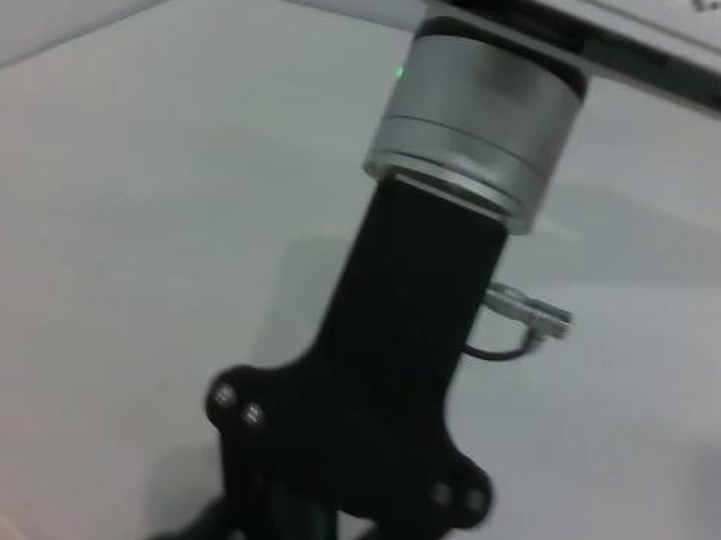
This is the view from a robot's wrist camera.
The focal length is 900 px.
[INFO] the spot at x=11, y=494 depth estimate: 33cm
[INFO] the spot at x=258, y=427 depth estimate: 24cm
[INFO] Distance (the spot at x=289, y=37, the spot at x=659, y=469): 54cm
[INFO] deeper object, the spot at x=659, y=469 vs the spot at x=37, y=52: the spot at x=37, y=52
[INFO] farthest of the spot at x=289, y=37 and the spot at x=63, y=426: the spot at x=289, y=37
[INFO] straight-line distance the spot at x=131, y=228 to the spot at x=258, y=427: 29cm
